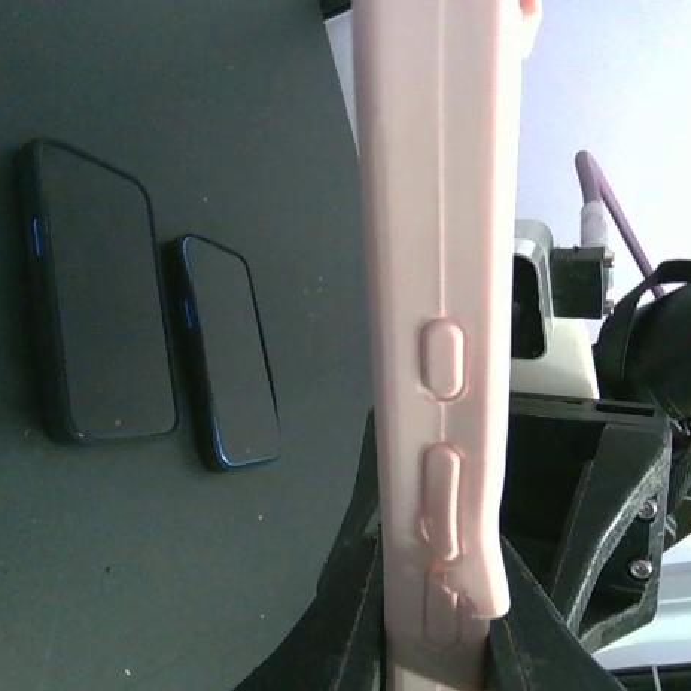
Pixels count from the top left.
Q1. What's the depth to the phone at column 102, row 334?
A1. approx. 282 millimeters

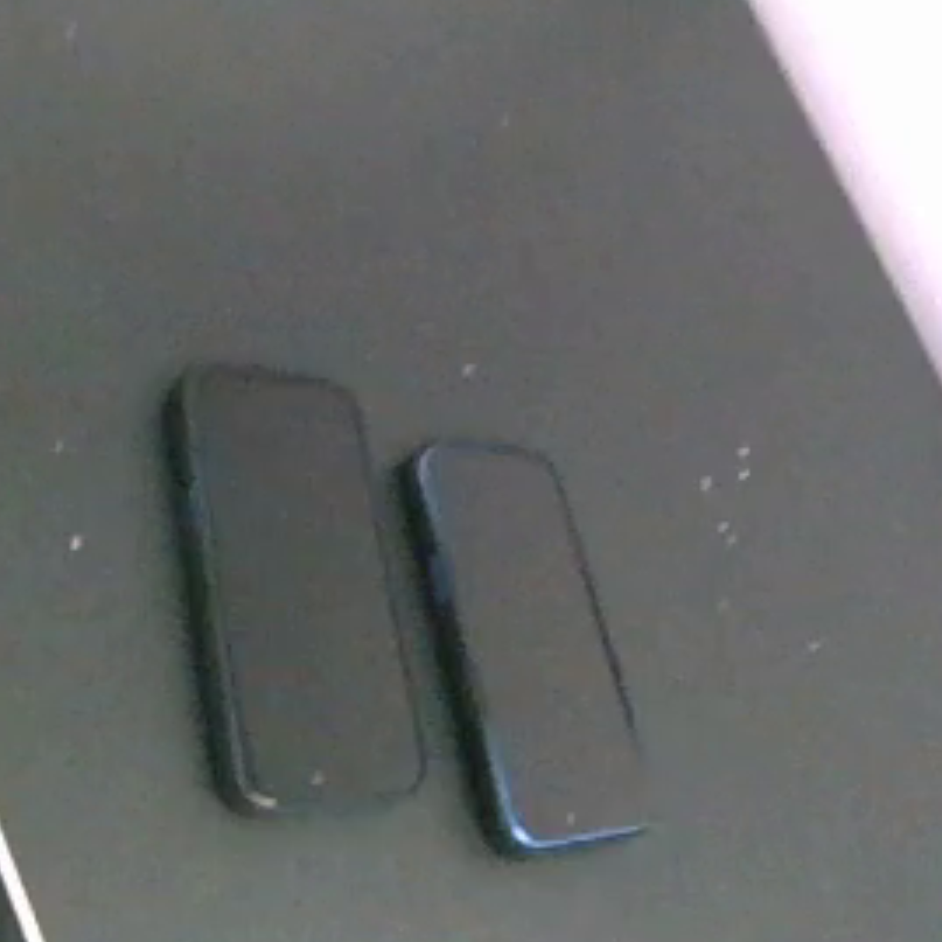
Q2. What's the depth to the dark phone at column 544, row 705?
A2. approx. 488 millimeters

